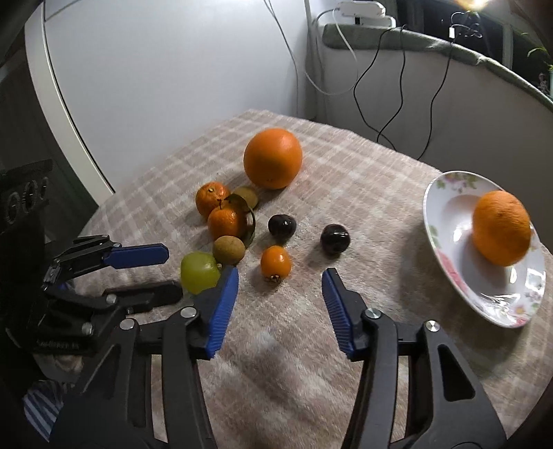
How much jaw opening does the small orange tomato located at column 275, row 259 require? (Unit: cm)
around 2.3 cm

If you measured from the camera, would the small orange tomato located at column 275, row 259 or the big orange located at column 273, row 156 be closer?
the small orange tomato

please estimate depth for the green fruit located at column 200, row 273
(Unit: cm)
around 14.8 cm

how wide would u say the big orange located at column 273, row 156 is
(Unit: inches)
around 2.5 in

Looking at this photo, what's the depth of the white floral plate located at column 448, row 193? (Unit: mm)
around 168 mm

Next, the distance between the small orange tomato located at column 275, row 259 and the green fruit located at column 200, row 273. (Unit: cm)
around 5.8 cm

